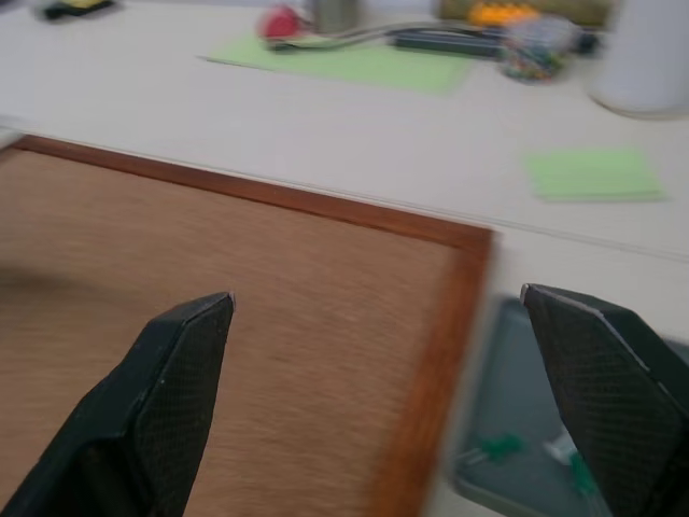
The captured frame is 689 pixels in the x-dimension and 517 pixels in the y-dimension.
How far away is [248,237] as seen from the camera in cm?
25.0

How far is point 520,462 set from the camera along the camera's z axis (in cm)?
16.3

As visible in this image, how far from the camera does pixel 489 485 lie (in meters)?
0.158

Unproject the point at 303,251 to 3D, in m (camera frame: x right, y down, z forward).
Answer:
(-0.020, -0.004, 0.238)

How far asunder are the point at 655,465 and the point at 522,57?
429mm

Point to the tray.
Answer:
(539, 431)

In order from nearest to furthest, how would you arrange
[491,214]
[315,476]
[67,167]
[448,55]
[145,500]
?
[145,500]
[315,476]
[491,214]
[67,167]
[448,55]

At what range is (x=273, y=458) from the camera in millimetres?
158

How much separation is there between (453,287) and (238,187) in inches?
6.04

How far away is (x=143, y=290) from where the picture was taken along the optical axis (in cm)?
22.3

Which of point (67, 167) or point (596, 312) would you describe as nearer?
point (596, 312)

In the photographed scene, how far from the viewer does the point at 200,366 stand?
0.259 ft

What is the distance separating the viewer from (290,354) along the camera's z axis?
0.189m

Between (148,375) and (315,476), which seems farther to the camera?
(315,476)

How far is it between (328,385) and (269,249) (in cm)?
9.3

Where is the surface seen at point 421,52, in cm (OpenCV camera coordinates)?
(9.1, -22.6, 46.1)

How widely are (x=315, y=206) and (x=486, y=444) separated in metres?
0.160

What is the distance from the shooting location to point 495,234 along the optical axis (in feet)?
0.817
